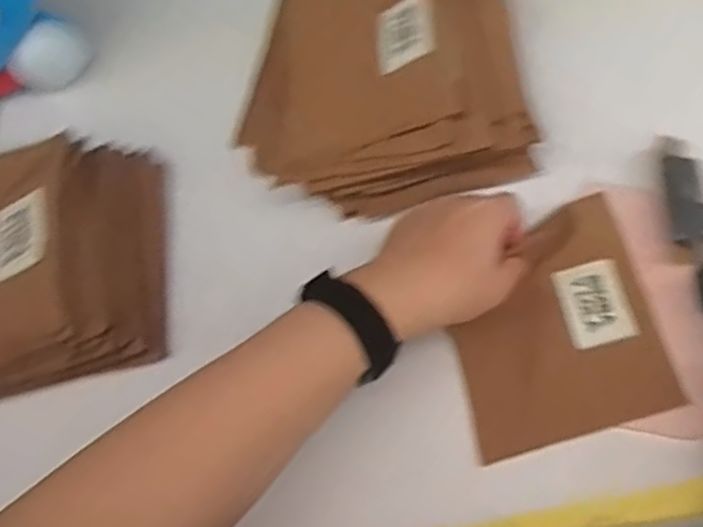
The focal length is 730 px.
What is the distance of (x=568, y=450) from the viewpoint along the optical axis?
0.45 meters

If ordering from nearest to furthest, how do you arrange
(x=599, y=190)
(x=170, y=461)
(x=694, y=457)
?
1. (x=170, y=461)
2. (x=694, y=457)
3. (x=599, y=190)

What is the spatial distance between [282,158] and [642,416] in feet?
1.02

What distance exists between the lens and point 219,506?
0.37 m

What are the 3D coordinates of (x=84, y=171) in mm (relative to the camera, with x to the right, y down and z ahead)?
(-190, -67, 578)

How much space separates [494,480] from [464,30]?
314mm

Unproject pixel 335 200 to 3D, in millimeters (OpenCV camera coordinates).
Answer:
(-9, -46, 545)

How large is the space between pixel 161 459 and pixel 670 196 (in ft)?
1.18

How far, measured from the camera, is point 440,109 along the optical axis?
50.5 centimetres

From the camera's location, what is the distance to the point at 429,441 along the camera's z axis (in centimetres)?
47.3

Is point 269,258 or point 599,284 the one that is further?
point 269,258

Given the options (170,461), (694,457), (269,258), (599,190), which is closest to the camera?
(170,461)

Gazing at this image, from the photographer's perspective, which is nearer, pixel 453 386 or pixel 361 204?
pixel 453 386

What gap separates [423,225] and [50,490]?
0.773 feet

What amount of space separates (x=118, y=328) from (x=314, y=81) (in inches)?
8.92

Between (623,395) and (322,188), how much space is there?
25.5 centimetres

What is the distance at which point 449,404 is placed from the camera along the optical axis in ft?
1.56

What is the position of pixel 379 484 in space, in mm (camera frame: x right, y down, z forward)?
(20, 143, 475)

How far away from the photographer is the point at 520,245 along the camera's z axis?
503mm

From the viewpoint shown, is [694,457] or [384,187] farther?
[384,187]

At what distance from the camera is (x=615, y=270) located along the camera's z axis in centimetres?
48.5

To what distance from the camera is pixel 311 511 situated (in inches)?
18.72

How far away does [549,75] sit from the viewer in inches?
27.24
